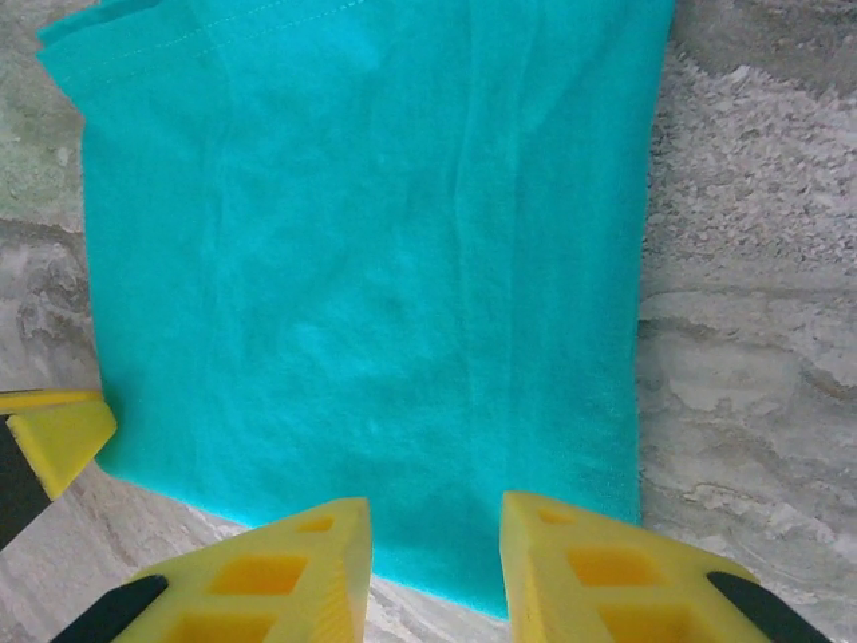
**Give the two-axis move, ignoring depth, that centers the gripper on the teal cloth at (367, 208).
A. 1.9 cm to the left and 3.7 cm down B. 1.9 cm to the left and 3.7 cm up**
B.

**How far forward along the tool axis does the teal cloth sit relative to the gripper's fingertips?
A. 8.1 cm B. 15.0 cm**
A.

